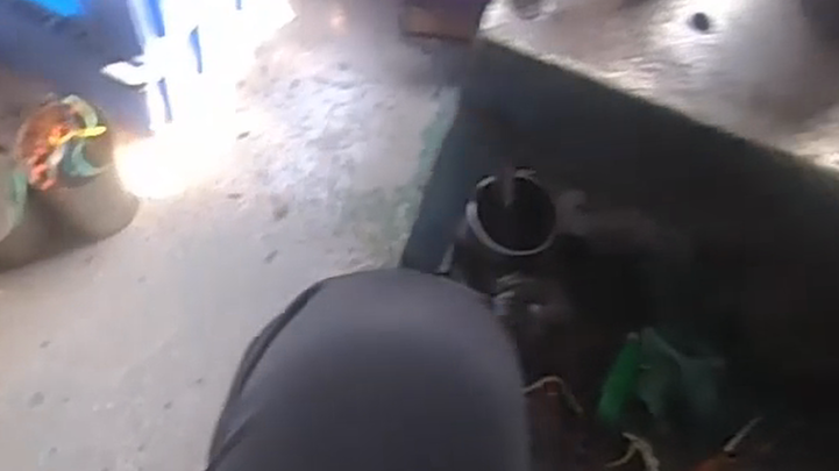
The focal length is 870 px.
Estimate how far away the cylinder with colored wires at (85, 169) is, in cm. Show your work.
Endpoints: (47, 101), (102, 240)
Physical size ≈ 14.9 cm
Apparent size = sqrt((102 - 47)^2 + (240 - 101)^2) = 149 px
Depth = focal length * physical size / apparent size = 870 * 14.9 / 149 = 87.0 cm
